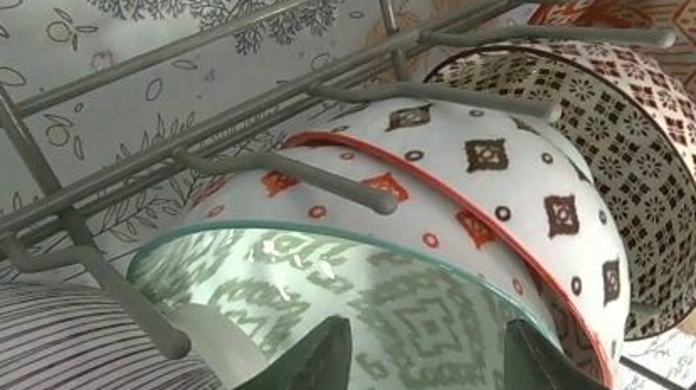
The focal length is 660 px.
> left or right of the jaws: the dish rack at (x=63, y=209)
left
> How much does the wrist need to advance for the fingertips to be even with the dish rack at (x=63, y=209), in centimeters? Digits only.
2.7
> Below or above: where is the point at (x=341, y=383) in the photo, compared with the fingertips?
below
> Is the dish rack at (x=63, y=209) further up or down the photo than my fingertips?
up
